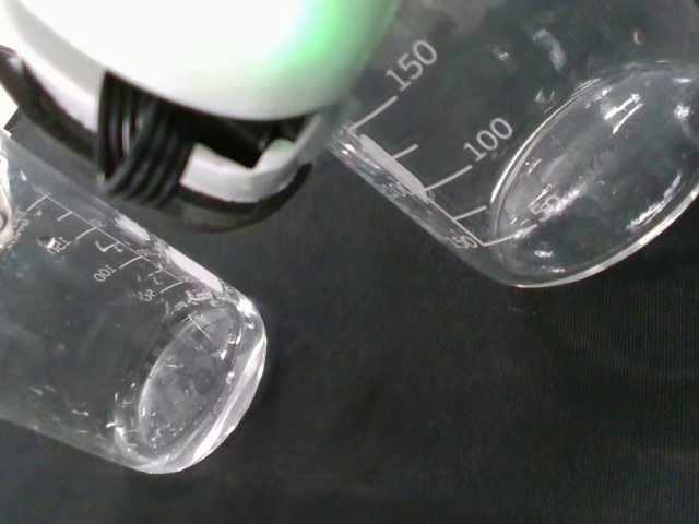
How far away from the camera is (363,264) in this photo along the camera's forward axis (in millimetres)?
206

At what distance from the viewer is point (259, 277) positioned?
0.23 metres

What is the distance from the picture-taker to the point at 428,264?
18.9 centimetres

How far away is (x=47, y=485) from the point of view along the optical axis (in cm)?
24.3

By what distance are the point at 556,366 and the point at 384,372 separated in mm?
47

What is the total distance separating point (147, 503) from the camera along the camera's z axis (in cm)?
20.4

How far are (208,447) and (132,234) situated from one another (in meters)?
0.07

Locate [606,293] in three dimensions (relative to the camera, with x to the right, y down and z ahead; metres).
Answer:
(0.057, 0.007, 0.150)

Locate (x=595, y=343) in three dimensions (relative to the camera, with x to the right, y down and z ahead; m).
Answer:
(0.053, 0.017, 0.145)

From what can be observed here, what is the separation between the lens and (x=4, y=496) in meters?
0.26

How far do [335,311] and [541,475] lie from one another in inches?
3.26

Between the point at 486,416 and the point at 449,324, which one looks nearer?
the point at 486,416

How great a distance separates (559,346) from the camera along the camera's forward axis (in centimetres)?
15.0

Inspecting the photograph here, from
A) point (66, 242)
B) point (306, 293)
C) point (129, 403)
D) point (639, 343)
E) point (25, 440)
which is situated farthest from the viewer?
point (25, 440)

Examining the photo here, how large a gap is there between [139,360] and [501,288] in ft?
0.32

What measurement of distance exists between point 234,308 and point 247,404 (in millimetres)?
29

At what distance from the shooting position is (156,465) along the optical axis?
198 millimetres

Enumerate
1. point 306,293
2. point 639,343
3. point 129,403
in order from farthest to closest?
point 306,293, point 129,403, point 639,343

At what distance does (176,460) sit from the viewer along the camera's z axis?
0.650 feet

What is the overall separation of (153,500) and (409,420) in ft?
0.30

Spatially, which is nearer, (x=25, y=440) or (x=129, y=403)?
(x=129, y=403)

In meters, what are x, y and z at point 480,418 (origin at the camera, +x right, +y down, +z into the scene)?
(0.029, 0.036, 0.152)
